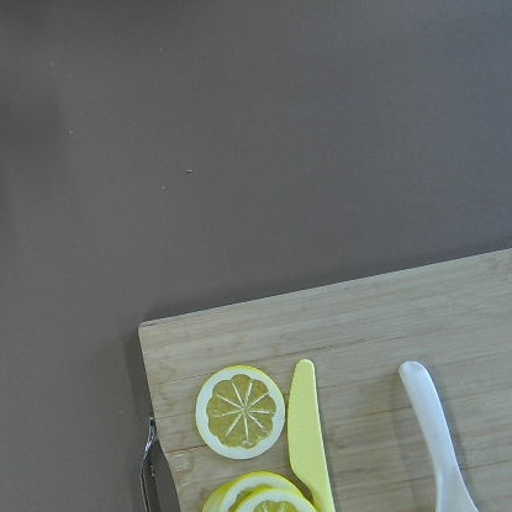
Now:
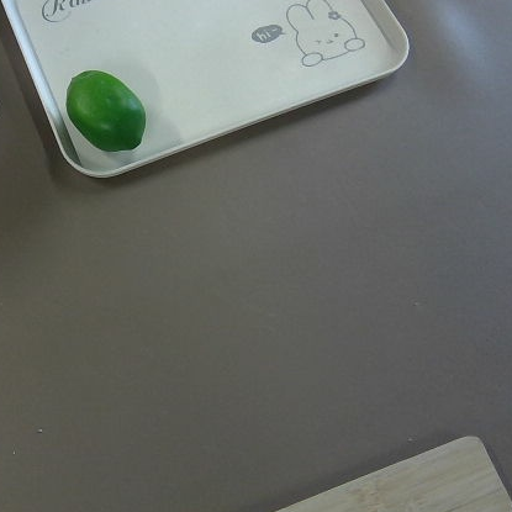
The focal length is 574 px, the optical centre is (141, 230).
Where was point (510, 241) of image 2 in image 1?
out of view
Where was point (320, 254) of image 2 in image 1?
[496, 35]
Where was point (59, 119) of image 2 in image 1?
out of view
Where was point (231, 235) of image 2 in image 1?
[404, 3]
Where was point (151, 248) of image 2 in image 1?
[317, 9]
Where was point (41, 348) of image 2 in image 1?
[197, 96]
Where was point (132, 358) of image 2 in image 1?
[286, 116]
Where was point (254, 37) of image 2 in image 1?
out of view
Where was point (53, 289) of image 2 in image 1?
[213, 40]
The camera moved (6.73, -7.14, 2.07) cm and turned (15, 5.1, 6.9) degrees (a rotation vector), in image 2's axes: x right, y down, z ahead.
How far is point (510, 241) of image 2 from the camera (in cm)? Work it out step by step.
Same point in image 1: out of view, so can't triangulate
Estimated depth ≈ 43.3 cm
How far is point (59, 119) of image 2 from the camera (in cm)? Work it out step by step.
Same point in image 1: out of view, so can't triangulate
Estimated depth ≈ 46.3 cm
